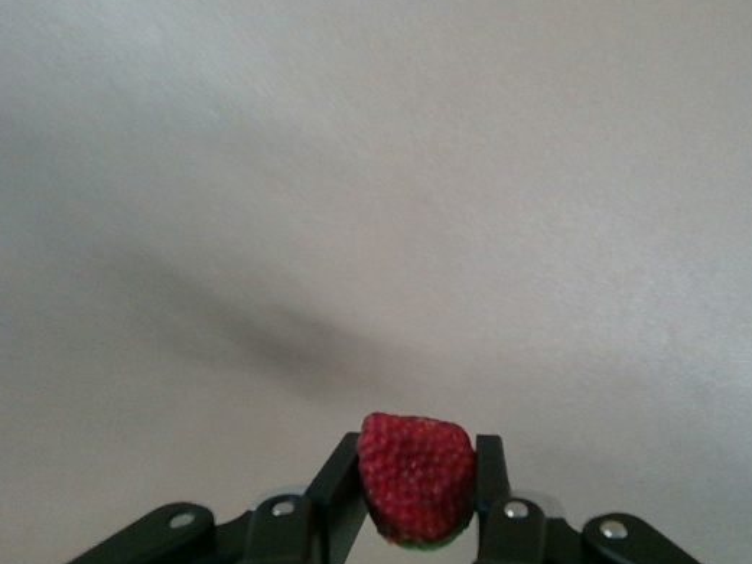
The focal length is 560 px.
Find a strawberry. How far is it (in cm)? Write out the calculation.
Location: (416, 460)
Opposite edges: (412, 544), (418, 417)
Size in pixels = √((418 - 412)² + (544 - 417)²) = 127 px
True size ≈ 2.8 cm
Distance = focal length × true size / size in pixels = 560 × 2.8 / 127 = 12.3 cm
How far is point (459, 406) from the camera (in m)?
0.229
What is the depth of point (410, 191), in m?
0.219
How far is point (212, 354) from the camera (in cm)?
21.9
